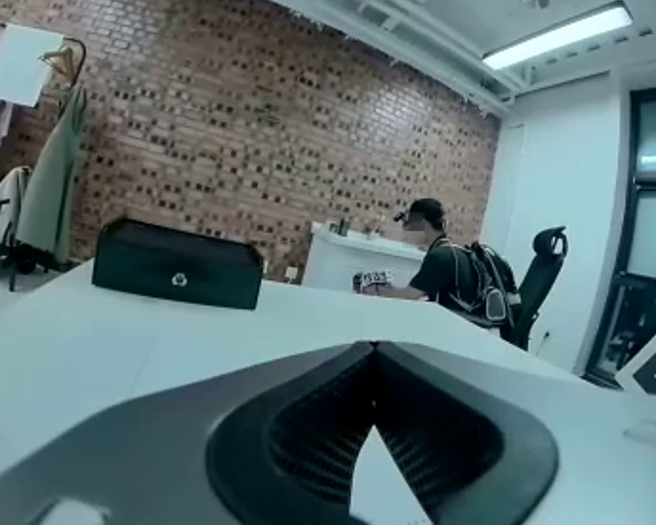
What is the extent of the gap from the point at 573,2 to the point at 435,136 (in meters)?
1.650

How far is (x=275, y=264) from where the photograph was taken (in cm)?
228.0

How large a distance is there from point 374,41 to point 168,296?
8.334 ft

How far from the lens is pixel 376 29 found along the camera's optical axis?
6.227 feet

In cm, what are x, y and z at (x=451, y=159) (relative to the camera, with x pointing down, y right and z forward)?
(-99.4, 120.7, 251.7)

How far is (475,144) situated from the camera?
2.562 metres

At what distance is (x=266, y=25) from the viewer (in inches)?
68.92

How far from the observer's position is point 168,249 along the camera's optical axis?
0.384 metres

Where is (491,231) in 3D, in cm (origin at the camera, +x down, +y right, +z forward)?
(-27.2, 168.2, 266.9)

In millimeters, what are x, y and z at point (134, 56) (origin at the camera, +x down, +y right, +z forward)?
(-1391, -1464, 1564)

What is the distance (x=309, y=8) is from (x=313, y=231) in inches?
72.49

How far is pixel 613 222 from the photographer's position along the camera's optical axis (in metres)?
1.568

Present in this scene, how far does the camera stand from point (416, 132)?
234.4cm

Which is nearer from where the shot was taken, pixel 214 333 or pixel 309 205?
pixel 214 333

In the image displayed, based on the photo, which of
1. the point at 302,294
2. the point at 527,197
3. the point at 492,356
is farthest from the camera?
the point at 527,197

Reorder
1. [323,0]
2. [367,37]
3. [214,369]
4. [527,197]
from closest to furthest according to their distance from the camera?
[214,369] < [323,0] < [367,37] < [527,197]

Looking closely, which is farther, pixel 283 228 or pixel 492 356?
pixel 283 228

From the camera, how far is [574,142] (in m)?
1.805

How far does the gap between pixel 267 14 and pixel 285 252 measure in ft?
6.286

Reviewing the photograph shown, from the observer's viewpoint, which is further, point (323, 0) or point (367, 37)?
point (367, 37)

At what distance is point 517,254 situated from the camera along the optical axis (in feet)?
7.745

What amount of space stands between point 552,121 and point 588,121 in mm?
384

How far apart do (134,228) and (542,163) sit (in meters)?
2.985
